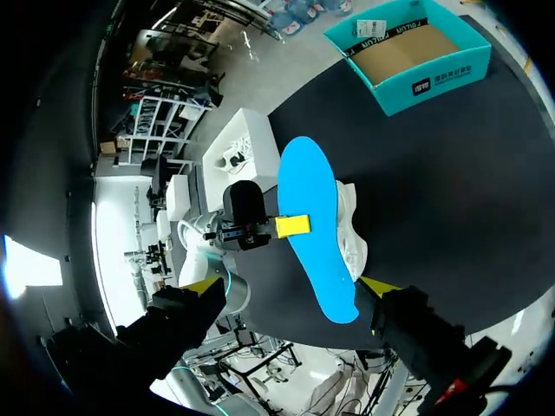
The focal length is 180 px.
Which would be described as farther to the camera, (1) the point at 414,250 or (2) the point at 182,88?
(2) the point at 182,88

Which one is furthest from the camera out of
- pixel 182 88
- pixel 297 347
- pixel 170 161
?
pixel 170 161

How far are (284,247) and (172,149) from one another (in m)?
5.05

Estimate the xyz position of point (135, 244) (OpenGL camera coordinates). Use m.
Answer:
(-3.224, -0.658, -2.729)

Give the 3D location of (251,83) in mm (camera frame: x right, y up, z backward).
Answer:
(-534, 1792, -2012)

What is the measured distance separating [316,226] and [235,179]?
0.74 metres

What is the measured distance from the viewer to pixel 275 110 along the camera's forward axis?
2.209ft

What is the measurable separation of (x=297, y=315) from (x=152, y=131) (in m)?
4.44

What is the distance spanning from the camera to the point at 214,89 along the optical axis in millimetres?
2614

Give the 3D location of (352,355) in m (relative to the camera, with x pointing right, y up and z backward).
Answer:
(0.587, -1.354, -1.262)

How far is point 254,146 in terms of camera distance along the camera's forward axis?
567mm

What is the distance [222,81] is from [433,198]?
366.8cm

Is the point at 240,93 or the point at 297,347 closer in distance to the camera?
the point at 297,347

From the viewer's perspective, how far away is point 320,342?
58.4 centimetres

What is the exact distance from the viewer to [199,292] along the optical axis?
78mm

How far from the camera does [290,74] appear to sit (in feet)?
5.18

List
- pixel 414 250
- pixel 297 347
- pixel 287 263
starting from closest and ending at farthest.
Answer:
pixel 414 250 → pixel 287 263 → pixel 297 347

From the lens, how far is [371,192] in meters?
0.46

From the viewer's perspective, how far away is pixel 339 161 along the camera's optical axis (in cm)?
51.4

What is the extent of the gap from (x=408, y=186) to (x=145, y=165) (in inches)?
187.40

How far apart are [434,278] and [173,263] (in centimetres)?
259.4

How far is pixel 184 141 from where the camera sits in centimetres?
339.3

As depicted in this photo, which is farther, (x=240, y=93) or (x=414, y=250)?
(x=240, y=93)
